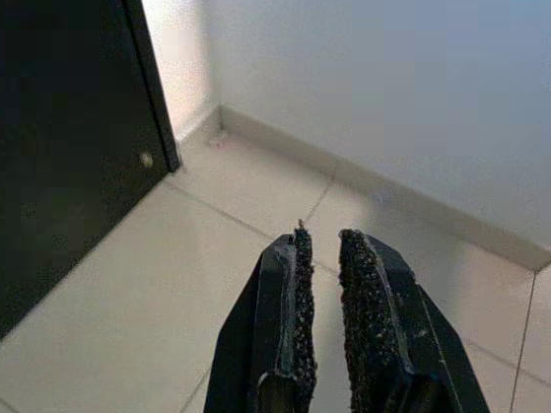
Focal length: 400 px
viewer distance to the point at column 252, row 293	3.3in
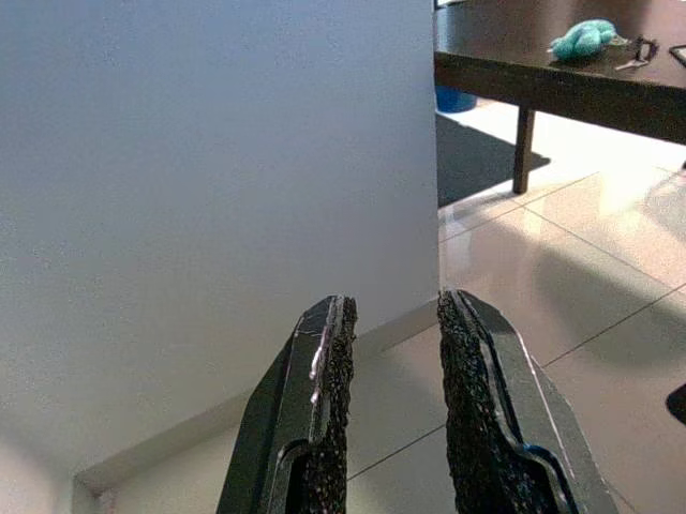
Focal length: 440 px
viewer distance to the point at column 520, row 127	52.9in
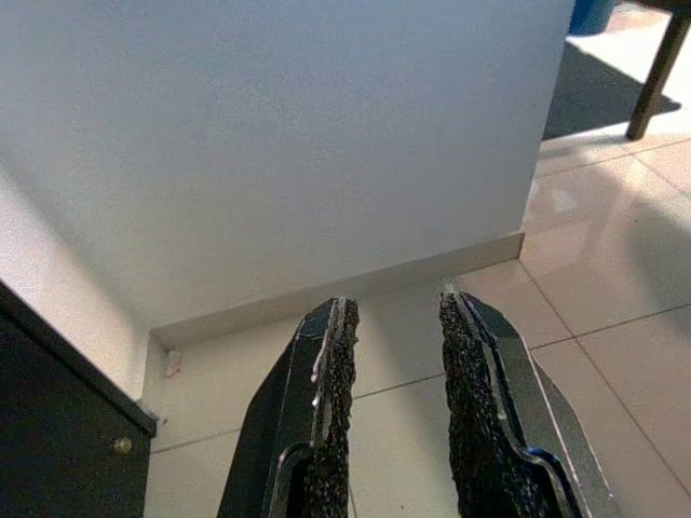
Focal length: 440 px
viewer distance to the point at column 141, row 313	36.5in
